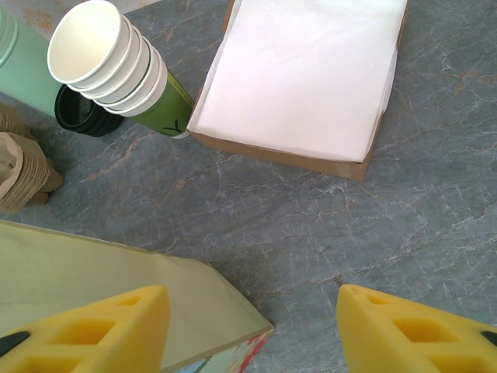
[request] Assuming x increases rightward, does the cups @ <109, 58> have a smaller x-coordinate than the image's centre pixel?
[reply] yes
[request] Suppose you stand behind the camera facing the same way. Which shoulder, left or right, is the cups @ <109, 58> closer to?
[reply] left
